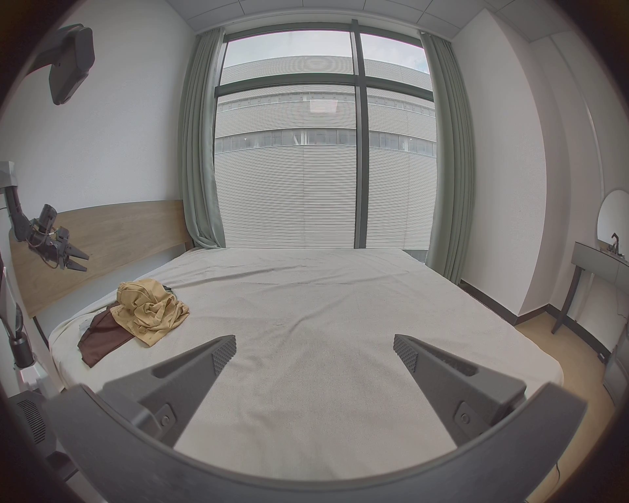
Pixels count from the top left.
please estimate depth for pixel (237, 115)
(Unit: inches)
Roughly 49.3 inches
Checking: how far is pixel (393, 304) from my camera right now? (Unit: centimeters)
Roughly 62.0 centimeters
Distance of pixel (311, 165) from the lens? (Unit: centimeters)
Roughly 140.6 centimeters
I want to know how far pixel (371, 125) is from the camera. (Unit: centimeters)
Roughly 123.1 centimeters
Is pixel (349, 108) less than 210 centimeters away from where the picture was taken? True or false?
True
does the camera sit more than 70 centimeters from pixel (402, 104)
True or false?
True
